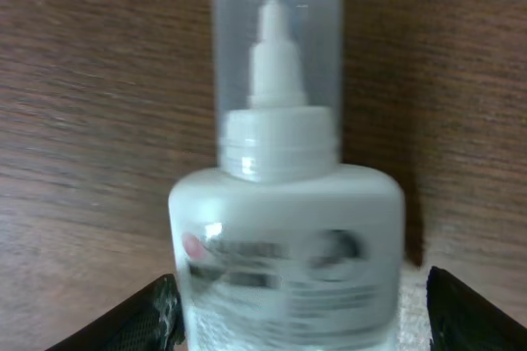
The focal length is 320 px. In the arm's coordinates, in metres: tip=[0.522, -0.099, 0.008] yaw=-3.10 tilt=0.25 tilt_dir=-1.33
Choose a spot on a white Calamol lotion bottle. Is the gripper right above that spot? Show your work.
White Calamol lotion bottle: pixel (287, 217)
Going straight down, the gripper lands at: (288, 292)
Error right in the picture ≈ 0.000 m
Error up in the picture ≈ 0.029 m
Picture right, in the arm's axes = (cos(yaw), sin(yaw)) = (cos(-3.10), sin(-3.10)) = (-0.999, -0.042)
Picture up, in the arm's axes = (-sin(yaw), cos(yaw)) = (0.042, -0.999)
Move = error right × picture right + error up × picture up = 0.000 × (-0.999, -0.042) + 0.029 × (0.042, -0.999) = (0.001, -0.029) m
Target = tip + move = (0.522, -0.099) + (0.001, -0.029) = (0.523, -0.128) m
Distance to move = √(0.001² + (-0.029)²) = 0.029 m
Lined up (within 0.02 m)? 0.029 ≥ 0.02, so no
